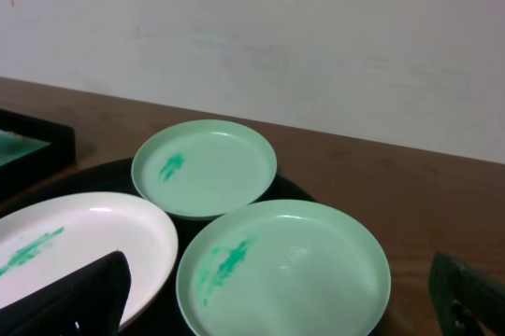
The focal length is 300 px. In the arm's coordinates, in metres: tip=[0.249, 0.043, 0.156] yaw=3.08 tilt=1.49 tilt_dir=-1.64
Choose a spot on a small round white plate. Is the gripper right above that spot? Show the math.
Small round white plate: at (43, 242)
Going straight down, the gripper lands: below the image
Offset right in the image ≈ -0.217 m
Offset up in the image ≈ 0.153 m
Image right, in the arm's axes = (cos(yaw), sin(yaw)) = (cos(3.08), sin(3.08)) = (-0.998, 0.062)
Image up, in the arm's axes = (-sin(yaw), cos(yaw)) = (-0.062, -0.998)
Move = offset right × image right + offset up × image up = -0.217 × (-0.998, 0.062) + 0.153 × (-0.062, -0.998) = (0.207, -0.166) m
Target = tip + move = (0.249, 0.043) + (0.207, -0.166) = (0.456, -0.123) m
Length of the move = √(0.207² + (-0.166)²) = 0.265 m
Lined up (within 0.02 m)? 0.265 ≥ 0.02, so no
